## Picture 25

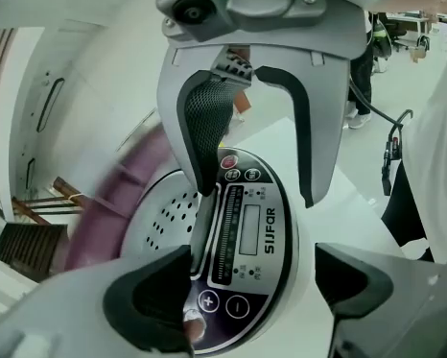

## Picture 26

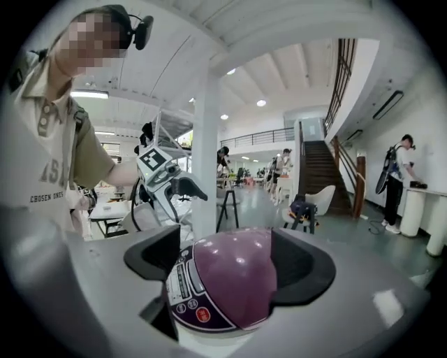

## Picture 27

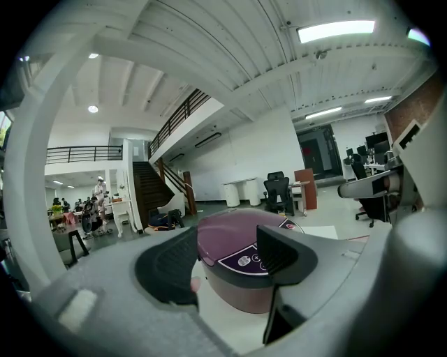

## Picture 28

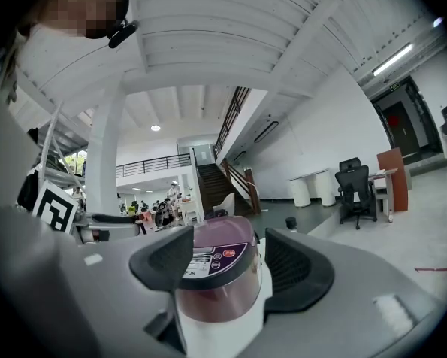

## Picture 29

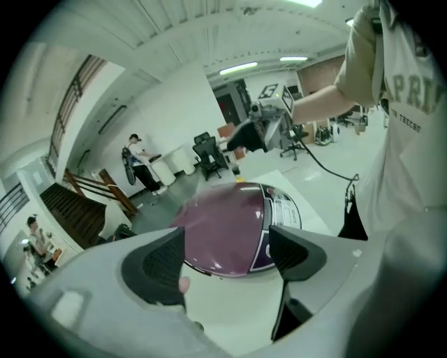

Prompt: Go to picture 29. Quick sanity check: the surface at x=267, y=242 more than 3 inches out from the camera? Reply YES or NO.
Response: YES

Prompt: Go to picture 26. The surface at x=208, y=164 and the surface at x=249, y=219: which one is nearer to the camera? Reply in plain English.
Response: Of the surface at x=208, y=164 and the surface at x=249, y=219, the lower depth value goes to the surface at x=208, y=164.

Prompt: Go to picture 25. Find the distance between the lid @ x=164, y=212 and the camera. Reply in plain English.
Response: The lid @ x=164, y=212 appears at a camera distance of 12.1 inches.

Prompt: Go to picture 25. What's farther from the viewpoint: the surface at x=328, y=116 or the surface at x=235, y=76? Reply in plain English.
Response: Between the surface at x=328, y=116 and the surface at x=235, y=76, the more distant from the lens is the surface at x=235, y=76.

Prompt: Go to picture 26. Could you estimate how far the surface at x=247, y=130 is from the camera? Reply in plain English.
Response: The distance from the camera to the surface at x=247, y=130 comes out to 275.1 inches.

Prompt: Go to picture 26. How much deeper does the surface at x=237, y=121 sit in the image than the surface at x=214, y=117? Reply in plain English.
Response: The depth of the surface at x=237, y=121 minus the depth of the surface at x=214, y=117 comes out to 238.8 inches.

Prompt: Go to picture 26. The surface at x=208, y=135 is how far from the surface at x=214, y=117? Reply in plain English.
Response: Between the surface at x=214, y=117 and the surface at x=208, y=135, the distance is 11.9 inches.

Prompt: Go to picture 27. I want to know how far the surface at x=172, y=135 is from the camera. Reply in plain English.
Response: The range from the camera to the surface at x=172, y=135 is 127.0 inches.

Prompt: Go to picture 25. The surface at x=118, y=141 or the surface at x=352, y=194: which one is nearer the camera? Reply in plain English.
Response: Of the surface at x=118, y=141 and the surface at x=352, y=194, the shallower in depth is the surface at x=352, y=194.

